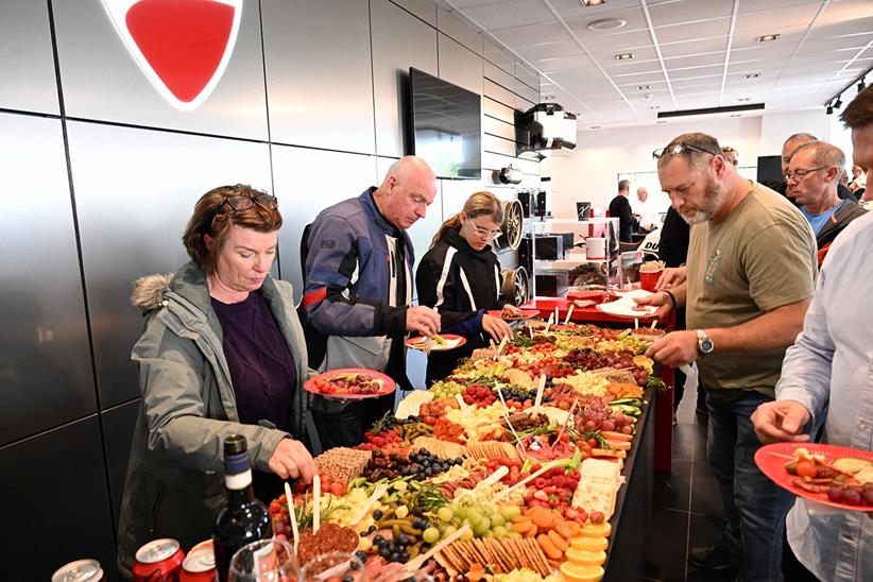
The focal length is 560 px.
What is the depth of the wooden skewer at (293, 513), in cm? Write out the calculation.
Endpoints: (286, 481), (297, 550)
True size: about 16.3 cm
Size in the image = sqrt((297 - 286)^2 + (550 - 481)^2) = 70 px
Depth = focal length * true size / size in the image = 560 * 16.3 / 70 = 130.4 cm
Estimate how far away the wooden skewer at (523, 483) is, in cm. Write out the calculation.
Endpoints: (490, 502), (558, 460)
True size: about 21.8 cm
Size in the image = sqrt((558 - 490)^2 + (502 - 460)^2) = 80 px
Depth = focal length * true size / size in the image = 560 * 21.8 / 80 = 152.6 cm
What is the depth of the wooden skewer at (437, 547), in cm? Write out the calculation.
Endpoints: (406, 570), (470, 527)
True size: about 17.1 cm
Size in the image = sqrt((470 - 406)^2 + (570 - 527)^2) = 77 px
Depth = focal length * true size / size in the image = 560 * 17.1 / 77 = 124.4 cm
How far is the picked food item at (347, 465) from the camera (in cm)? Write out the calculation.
Endpoints: (315, 458), (370, 458)
True size: about 16.3 cm
Size in the image = 370 - 315 = 55 px
Depth = focal length * true size / size in the image = 560 * 16.3 / 55 = 166.0 cm
